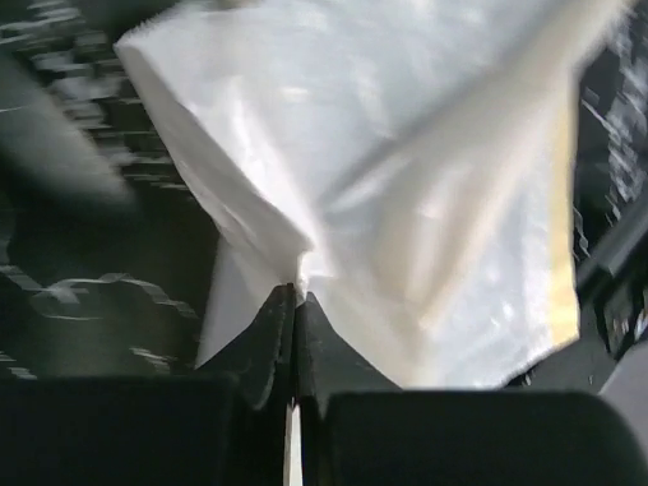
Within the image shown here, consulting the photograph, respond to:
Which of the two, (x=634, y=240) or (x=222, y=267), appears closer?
(x=222, y=267)

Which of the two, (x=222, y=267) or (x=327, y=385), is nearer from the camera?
(x=327, y=385)

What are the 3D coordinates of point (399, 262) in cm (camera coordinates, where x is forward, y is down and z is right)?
(24.7, 0.9, 3.7)

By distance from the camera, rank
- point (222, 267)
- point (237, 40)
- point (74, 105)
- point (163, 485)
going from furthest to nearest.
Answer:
point (222, 267) > point (237, 40) > point (74, 105) > point (163, 485)

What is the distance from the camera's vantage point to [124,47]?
0.162 m

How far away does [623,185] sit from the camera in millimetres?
407

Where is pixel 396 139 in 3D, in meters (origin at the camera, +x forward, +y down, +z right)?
(0.246, -0.051, 0.035)

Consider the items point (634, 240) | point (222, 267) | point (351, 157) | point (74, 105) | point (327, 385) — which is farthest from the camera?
point (634, 240)

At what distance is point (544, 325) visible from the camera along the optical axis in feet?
1.254

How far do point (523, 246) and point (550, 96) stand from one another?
0.100 m

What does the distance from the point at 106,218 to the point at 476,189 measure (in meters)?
0.182

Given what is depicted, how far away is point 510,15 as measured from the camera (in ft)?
0.892

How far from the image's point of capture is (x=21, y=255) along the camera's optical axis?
0.525ft

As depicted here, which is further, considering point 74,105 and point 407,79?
point 407,79

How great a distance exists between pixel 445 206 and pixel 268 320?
0.163 meters

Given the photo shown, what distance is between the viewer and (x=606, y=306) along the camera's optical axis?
429 mm

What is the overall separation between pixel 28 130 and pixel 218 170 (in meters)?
0.063

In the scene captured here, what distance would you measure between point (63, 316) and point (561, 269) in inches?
13.27

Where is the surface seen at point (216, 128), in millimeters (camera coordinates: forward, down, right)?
(182, -42, -40)

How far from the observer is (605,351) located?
46.0 cm

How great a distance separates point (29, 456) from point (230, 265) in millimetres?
180

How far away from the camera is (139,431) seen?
0.032m

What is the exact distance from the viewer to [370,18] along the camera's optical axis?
218 mm
